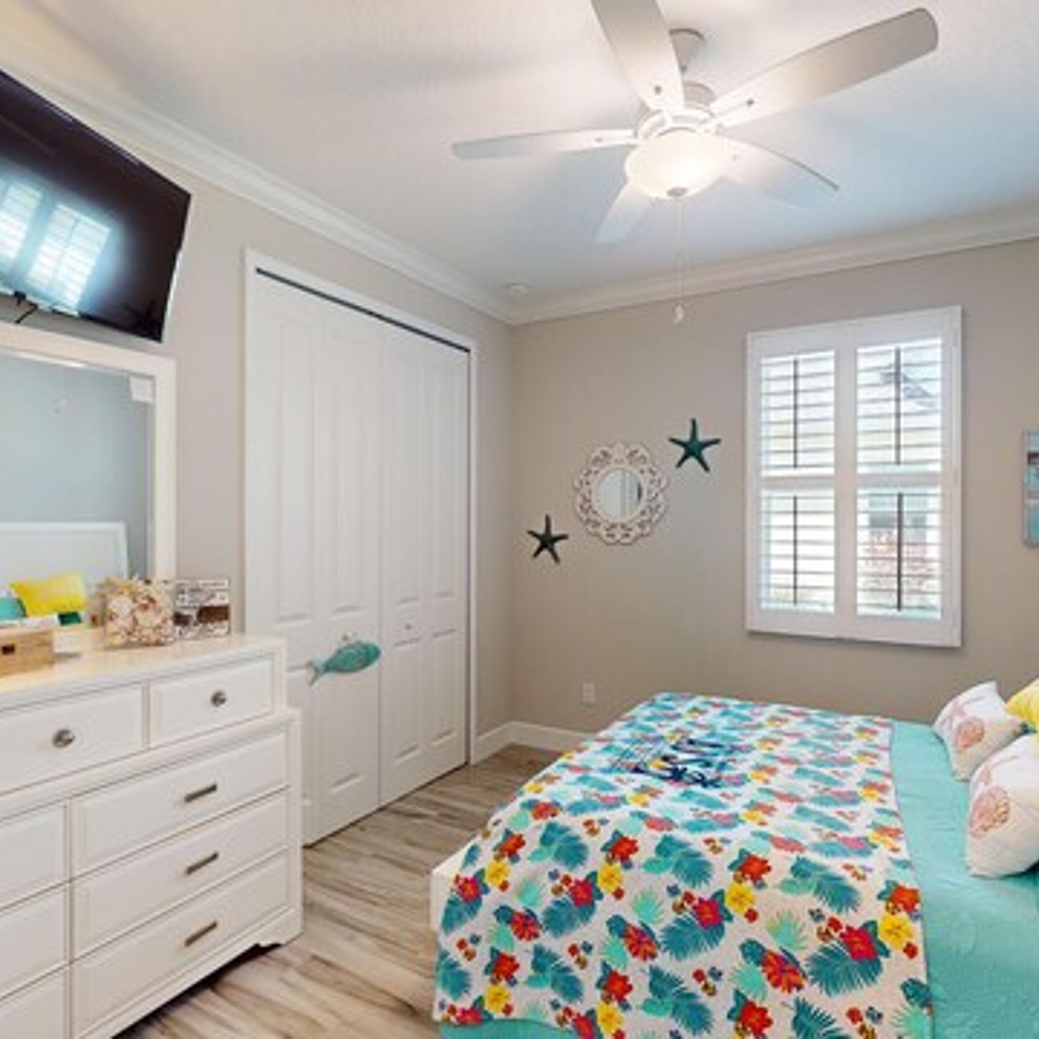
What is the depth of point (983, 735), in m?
2.053
